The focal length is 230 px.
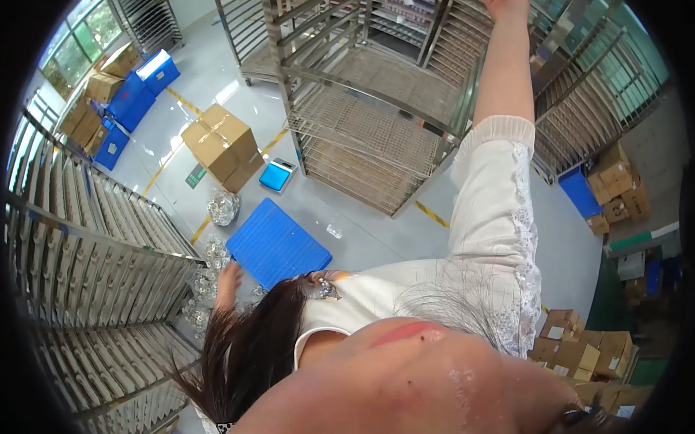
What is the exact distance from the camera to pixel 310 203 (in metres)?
1.414

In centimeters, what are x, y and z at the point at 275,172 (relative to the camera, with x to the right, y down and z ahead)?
(-46.4, -28.9, 140.2)

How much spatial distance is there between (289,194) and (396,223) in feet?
2.258

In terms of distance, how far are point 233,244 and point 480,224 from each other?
3.980 feet

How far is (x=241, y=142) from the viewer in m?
1.122

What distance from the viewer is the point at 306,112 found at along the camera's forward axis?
79.5cm

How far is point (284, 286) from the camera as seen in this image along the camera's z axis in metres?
0.296

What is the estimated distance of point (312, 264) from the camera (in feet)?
3.751

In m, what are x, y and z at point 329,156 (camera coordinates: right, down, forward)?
(-0.093, -0.321, 1.172)

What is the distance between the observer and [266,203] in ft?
3.884

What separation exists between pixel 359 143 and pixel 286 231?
63.0 centimetres

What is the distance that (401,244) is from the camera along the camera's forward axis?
1.346 metres

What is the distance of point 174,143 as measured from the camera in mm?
2007

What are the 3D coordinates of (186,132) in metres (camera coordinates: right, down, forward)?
(-0.969, -0.503, 1.045)

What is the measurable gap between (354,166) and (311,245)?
46.2 cm

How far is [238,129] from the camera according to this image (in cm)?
107.2
